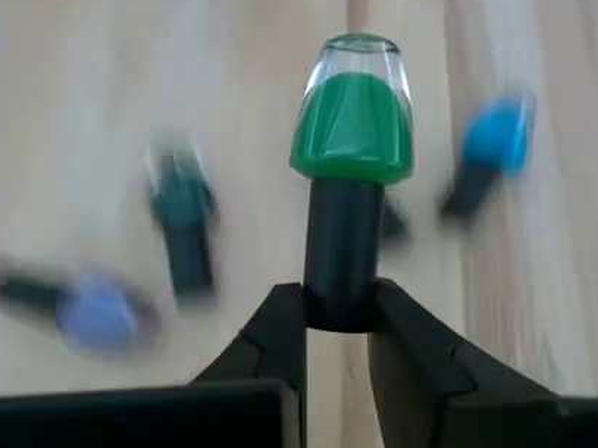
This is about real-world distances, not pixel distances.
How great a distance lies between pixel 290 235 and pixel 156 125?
0.080 metres

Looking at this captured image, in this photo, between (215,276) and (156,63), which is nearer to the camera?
(215,276)

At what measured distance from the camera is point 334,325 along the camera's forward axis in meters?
0.094

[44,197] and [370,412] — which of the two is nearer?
[370,412]

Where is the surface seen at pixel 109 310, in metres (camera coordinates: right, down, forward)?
(-0.072, 0.033, 0.180)

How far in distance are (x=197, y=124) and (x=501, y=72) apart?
0.485ft

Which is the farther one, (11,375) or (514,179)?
(514,179)

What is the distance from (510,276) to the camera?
0.199 metres

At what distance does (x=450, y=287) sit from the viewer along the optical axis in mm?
196

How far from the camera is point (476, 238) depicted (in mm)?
203

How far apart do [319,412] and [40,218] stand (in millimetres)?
139

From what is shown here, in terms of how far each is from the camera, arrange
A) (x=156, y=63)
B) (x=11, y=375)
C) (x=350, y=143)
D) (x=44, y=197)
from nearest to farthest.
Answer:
(x=350, y=143), (x=11, y=375), (x=44, y=197), (x=156, y=63)

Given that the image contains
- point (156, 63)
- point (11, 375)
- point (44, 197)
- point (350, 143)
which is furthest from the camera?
point (156, 63)

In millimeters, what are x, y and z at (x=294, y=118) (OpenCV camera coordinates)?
(-2, -49, 218)

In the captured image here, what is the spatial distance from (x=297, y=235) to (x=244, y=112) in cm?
6.4

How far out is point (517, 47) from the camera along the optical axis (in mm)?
234

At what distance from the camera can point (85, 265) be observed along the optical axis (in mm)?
194

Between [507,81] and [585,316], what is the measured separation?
0.113m

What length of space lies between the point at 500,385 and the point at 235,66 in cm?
19.8

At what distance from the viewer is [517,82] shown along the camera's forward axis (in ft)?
0.747

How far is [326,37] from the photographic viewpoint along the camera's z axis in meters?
0.232

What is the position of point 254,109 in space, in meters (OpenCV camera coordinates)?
(-0.021, -0.053, 0.219)

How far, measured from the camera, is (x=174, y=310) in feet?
0.623
